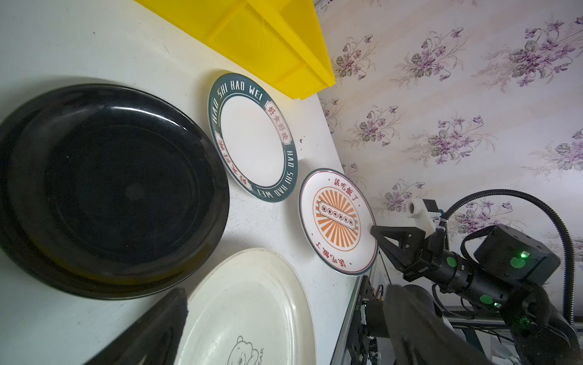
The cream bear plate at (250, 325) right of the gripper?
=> no
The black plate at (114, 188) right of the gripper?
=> no
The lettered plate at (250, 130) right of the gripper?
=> no
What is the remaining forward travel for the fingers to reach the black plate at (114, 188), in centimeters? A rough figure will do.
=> ~7cm
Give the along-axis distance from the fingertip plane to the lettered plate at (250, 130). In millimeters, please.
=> ~238mm
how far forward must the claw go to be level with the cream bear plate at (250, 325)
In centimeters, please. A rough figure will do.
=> ~7cm
